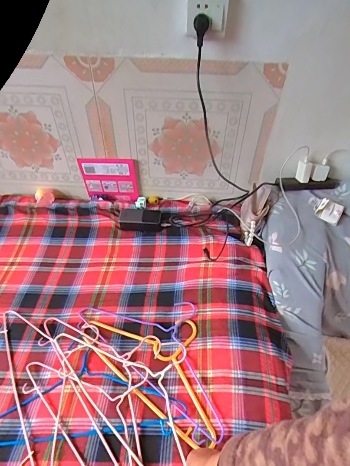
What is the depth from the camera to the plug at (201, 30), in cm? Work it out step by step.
Opposite edges: (207, 15), (197, 46)
Physical size across the line of sight ≈ 7.1 cm
Size in pixels = √((207 - 197)² + (46 - 15)²) = 33 px
Focal length ≈ 300 px
Distance = focal length × physical size / size in pixels = 300 × 7.1 / 33 = 64.5 cm
